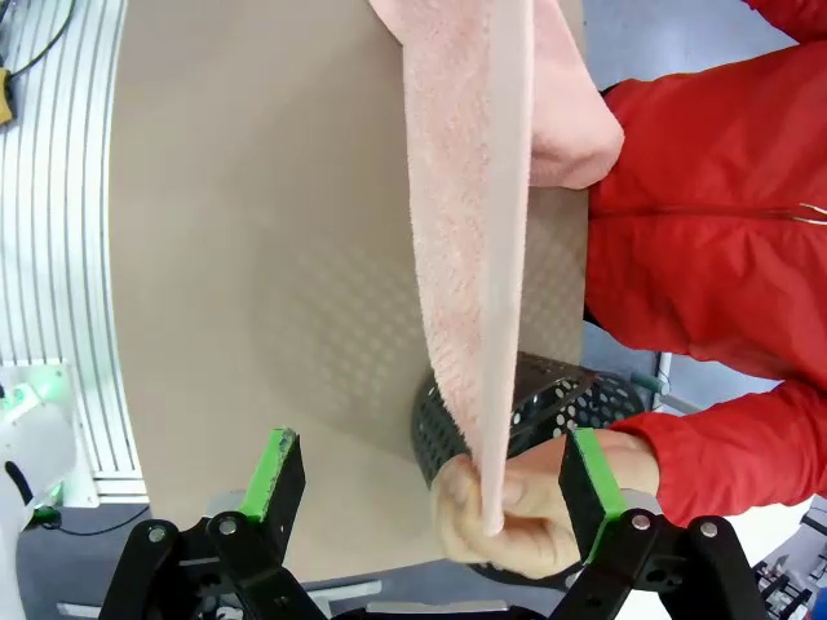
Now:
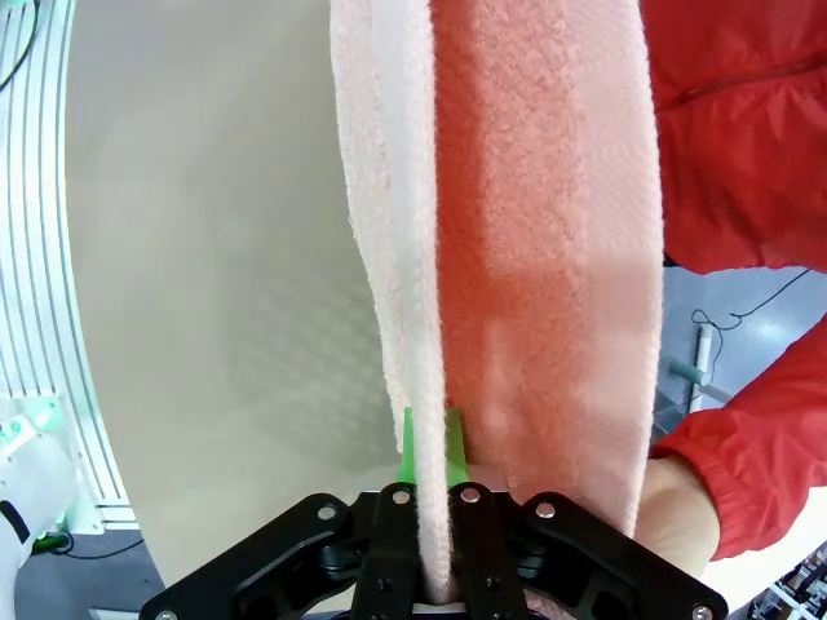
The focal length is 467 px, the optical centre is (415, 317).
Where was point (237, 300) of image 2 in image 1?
[265, 273]
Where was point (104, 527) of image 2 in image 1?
[99, 501]
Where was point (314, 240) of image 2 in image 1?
[338, 224]
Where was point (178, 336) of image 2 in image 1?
[207, 303]
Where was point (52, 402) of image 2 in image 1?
[59, 371]
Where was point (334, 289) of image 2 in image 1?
[351, 269]
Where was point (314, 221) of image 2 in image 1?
[339, 208]
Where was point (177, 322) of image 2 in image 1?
[207, 290]
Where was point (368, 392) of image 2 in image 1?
[376, 362]
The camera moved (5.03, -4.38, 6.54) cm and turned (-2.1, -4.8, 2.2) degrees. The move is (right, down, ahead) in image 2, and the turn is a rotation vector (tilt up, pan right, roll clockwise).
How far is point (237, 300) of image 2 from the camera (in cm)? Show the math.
In image 1: (265, 273)
Lens distortion: too large to triangulate
Depth ~ 43.6 cm
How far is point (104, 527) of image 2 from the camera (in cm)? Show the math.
In image 1: (99, 501)
Lens distortion: too large to triangulate
Depth ~ 57.0 cm
